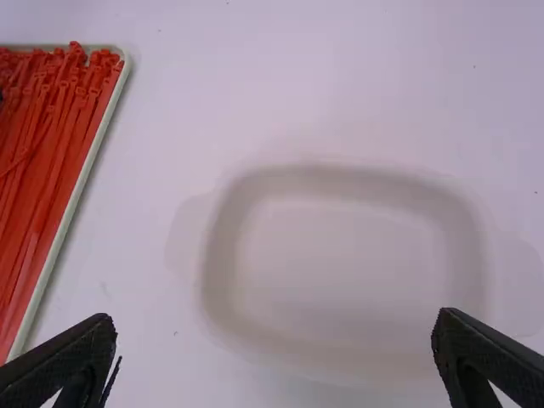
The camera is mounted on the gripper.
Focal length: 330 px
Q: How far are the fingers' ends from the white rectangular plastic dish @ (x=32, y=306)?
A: around 0.268 meters
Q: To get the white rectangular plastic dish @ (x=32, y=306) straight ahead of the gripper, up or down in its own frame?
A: down
